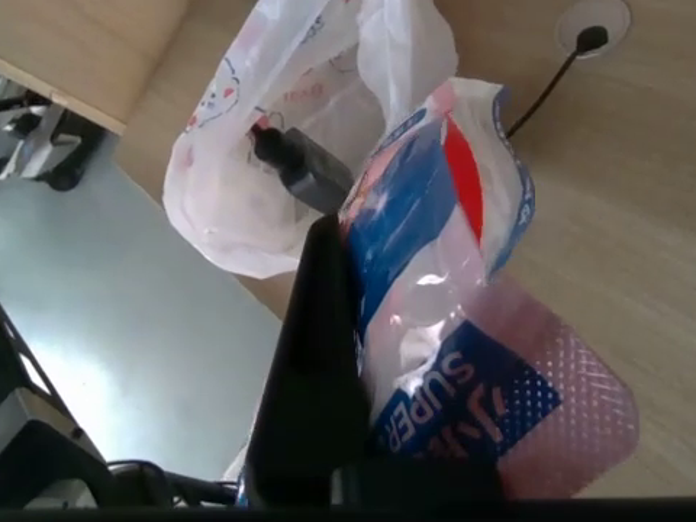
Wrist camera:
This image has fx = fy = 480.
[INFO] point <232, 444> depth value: 1453mm
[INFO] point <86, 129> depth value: 2152mm
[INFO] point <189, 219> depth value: 488mm
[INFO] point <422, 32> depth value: 438mm
